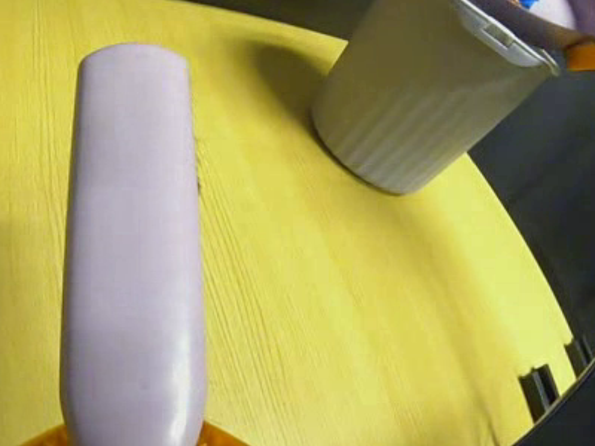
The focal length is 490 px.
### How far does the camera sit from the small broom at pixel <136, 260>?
Around 10.8 cm.

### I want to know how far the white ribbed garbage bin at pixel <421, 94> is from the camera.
Around 44.4 cm.

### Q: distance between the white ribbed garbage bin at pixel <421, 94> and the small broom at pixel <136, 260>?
Around 40.3 cm.

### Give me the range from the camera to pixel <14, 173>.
Around 30.3 cm.

